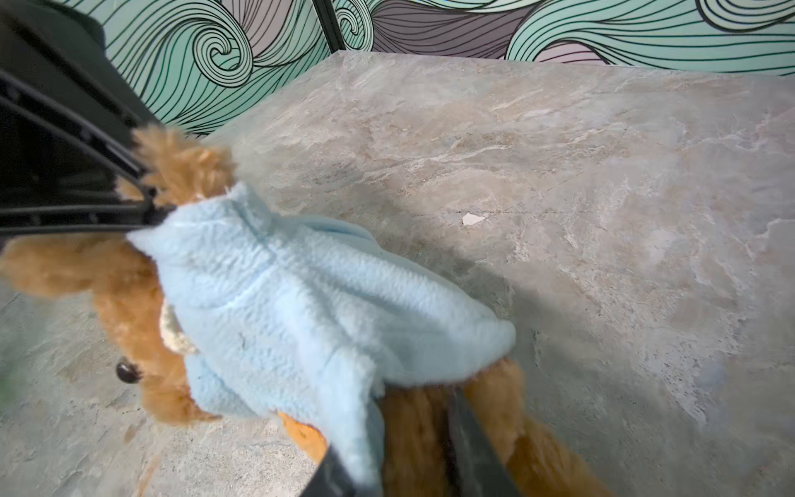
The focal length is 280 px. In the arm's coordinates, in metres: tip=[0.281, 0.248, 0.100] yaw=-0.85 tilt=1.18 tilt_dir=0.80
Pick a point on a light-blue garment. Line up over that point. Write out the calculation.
Light-blue garment: at (310, 316)
Going straight down, the gripper lands at: (405, 403)
Error right in the image ≈ -0.019 m
Error up in the image ≈ 0.013 m
Image right, in the arm's axes = (cos(yaw), sin(yaw)) = (cos(-0.85), sin(-0.85)) = (0.660, -0.751)
Image up, in the arm's axes = (-sin(yaw), cos(yaw)) = (0.751, 0.660)
Move = error right · image right + error up · image up = -0.019 · (0.660, -0.751) + 0.013 · (0.751, 0.660) = (-0.003, 0.023) m
Target = tip + move = (0.281, 0.248) + (-0.003, 0.023) = (0.278, 0.271) m
Length of the move = √((-0.003)² + 0.023²) = 0.023 m
Already lined up (within 0.02 m)? 0.023 ≥ 0.02, so no
